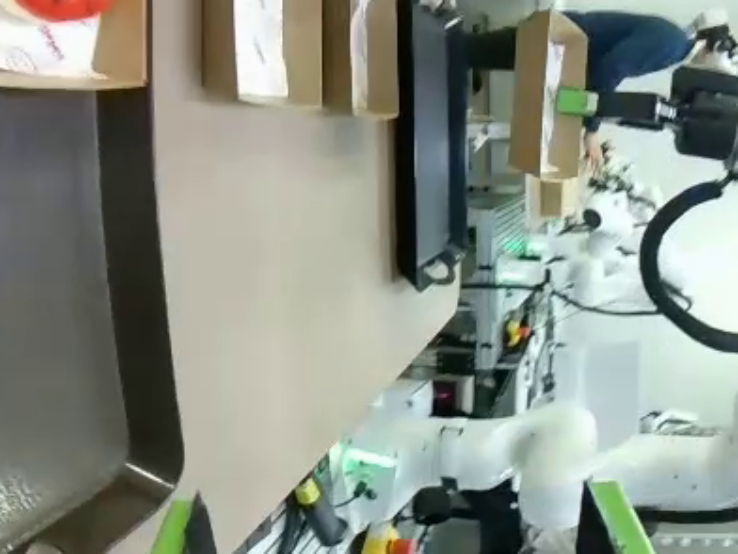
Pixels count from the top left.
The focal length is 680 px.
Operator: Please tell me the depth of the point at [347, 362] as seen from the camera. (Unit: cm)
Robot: Approximately 69.5 cm
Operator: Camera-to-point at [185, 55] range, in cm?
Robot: Approximately 41.5 cm
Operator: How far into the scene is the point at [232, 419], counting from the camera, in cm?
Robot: Approximately 48.9 cm
